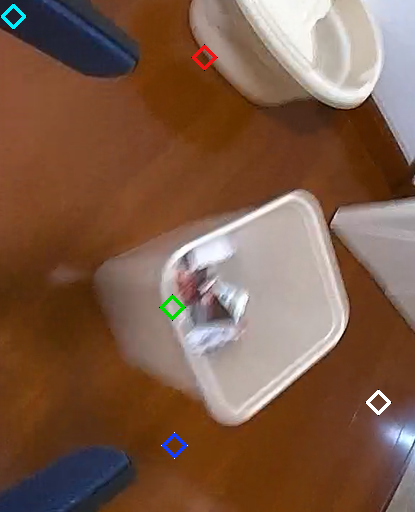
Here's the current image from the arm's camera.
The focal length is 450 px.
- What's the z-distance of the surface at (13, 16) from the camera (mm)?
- 78 mm
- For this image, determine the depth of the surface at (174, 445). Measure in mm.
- 710 mm
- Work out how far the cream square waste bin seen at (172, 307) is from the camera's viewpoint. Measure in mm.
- 436 mm
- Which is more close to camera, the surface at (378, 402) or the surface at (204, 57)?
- the surface at (204, 57)
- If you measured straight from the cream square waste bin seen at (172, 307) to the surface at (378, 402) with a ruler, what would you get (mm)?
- 865 mm
